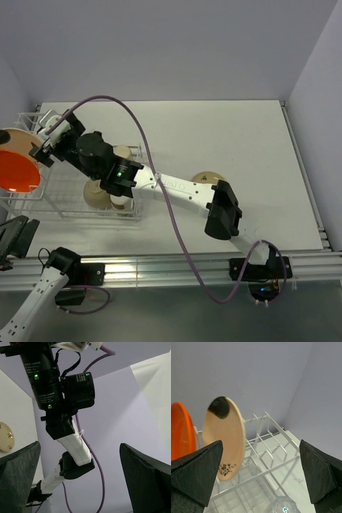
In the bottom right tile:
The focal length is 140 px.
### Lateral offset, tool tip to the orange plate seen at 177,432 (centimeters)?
left 15.3 cm

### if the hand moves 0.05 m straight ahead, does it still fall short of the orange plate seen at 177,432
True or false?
true

